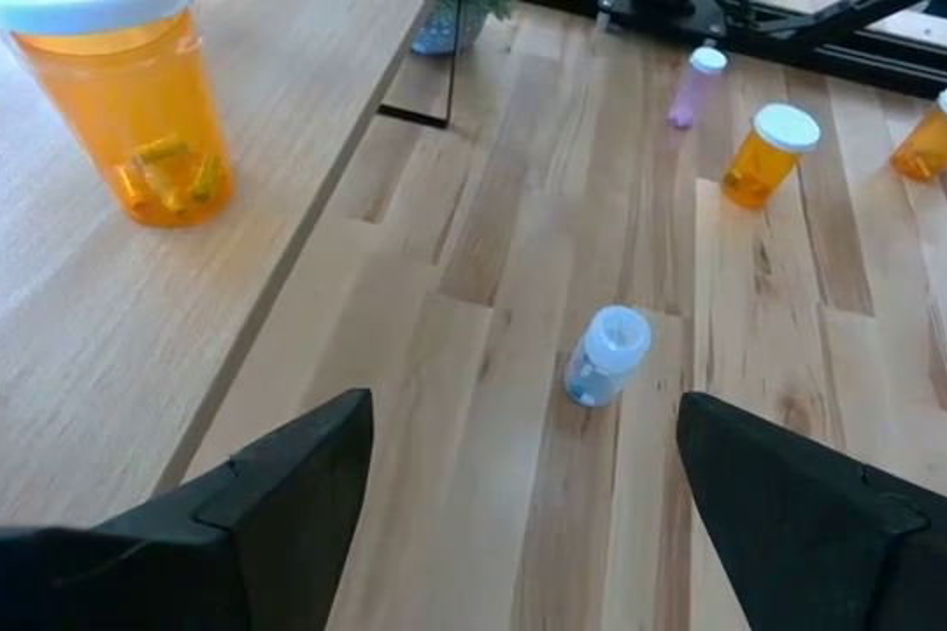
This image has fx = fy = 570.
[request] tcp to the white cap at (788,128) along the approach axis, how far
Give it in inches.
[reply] 13.2
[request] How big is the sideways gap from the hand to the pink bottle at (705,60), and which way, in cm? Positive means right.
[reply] +16.4
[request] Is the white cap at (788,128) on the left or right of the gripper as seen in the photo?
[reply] right
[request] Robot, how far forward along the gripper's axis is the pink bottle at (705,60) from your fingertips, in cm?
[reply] 40.1
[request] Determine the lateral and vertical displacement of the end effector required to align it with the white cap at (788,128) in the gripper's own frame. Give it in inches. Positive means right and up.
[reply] +8.2, +1.9
